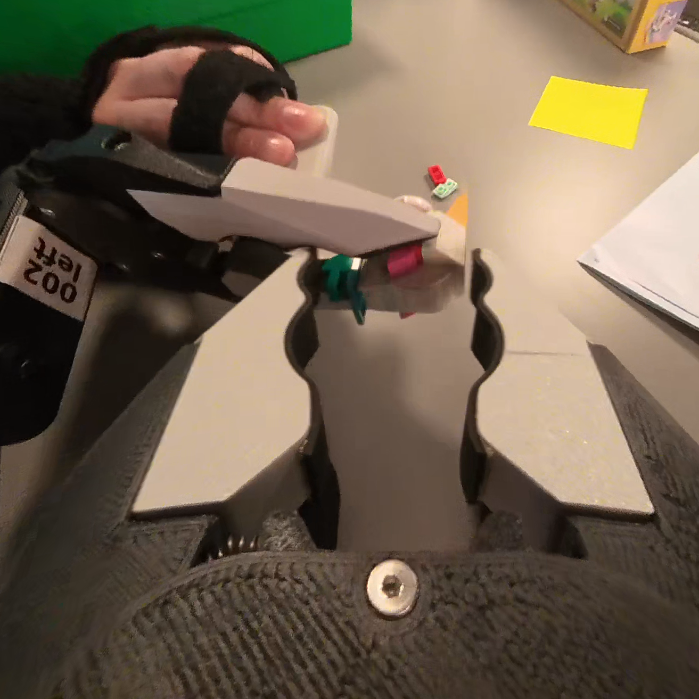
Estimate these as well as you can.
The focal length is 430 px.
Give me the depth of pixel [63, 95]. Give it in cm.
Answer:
About 21.9 cm from the camera.
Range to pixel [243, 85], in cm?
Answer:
Maybe 14.1 cm.
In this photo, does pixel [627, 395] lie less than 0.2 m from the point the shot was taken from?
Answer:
Yes
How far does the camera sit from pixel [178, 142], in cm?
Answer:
I'd estimate 15.2 cm.
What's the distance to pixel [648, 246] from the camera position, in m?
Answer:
Maybe 0.229 m.
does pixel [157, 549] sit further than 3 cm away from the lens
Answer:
Yes
